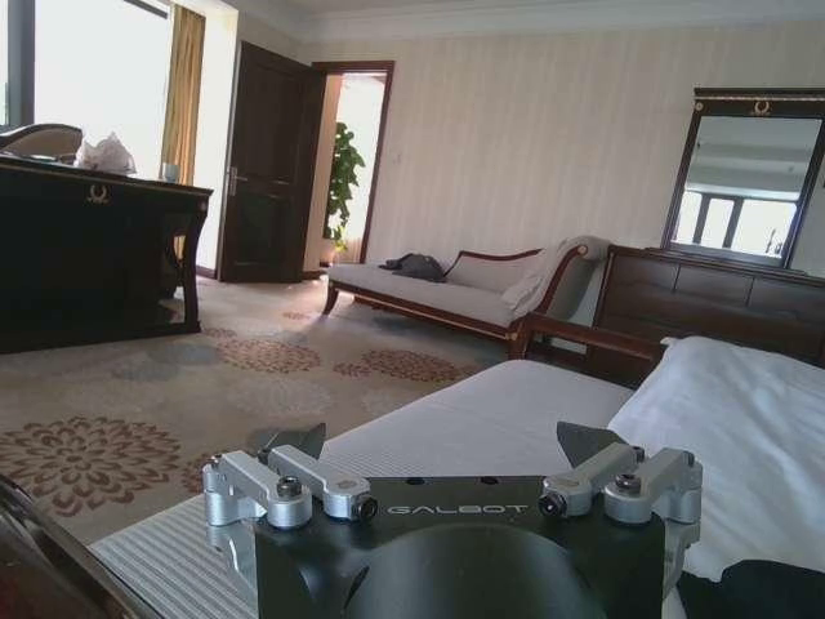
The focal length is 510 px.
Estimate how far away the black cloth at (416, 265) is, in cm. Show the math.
True span ≈ 47.4 cm
Edges: (387, 260), (443, 270)
Apparent span = √((443 - 387)² + (270 - 260)²) = 57 px
Distance from the camera = focal length × true span / apparent span = 510 × 47.4 / 57 = 424.1 cm
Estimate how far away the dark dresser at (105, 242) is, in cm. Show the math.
True span ≈ 79.4 cm
Edges: (105, 173), (105, 339)
Apparent span = 339 - 173 = 166 px
Distance from the camera = focal length × true span / apparent span = 510 × 79.4 / 166 = 243.9 cm
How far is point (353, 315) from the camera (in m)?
4.076
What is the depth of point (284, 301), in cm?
414.2
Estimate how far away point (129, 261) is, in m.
2.827
